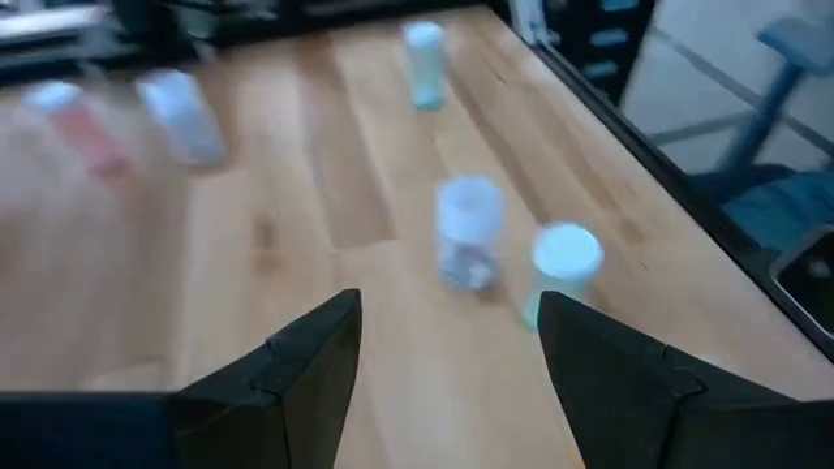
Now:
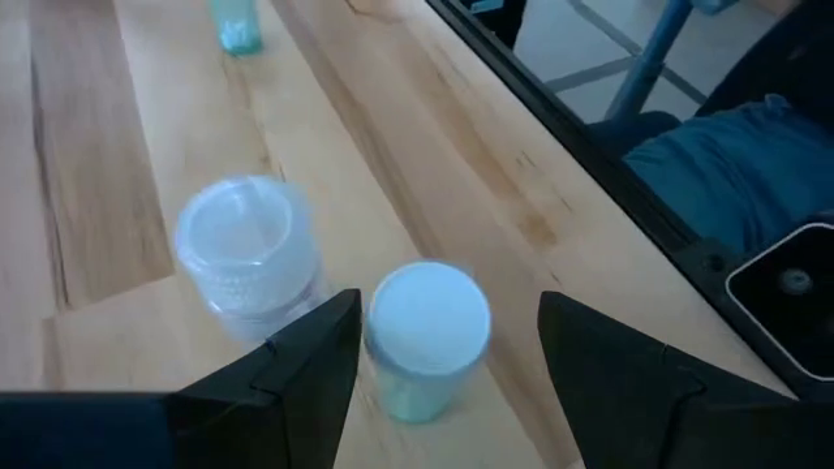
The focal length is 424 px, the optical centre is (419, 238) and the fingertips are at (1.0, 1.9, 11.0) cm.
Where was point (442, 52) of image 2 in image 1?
[564, 109]
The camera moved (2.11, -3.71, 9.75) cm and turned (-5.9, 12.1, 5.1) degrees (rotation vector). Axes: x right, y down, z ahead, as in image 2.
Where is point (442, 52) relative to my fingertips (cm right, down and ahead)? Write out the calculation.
Same point in image 1: (564, 109)
Lens distortion: small, but the parallax is too slight for a reliable depth
Depth ≈ 24.5 cm
Right of the camera = (x - centre x) × depth / focal length = (442 - 419) × 24.5 / 424 = 1.3 cm
Down from the camera = (y - centre y) × depth / focal length = (52 - 238) × 24.5 / 424 = -10.7 cm
From the fingertips = (right, down, depth) - fingertips = (1.3, -10.7, 24.5) - (1.0, 1.9, 11.0) = (0.3, -12.6, 13.5) cm
Between the fingers? no
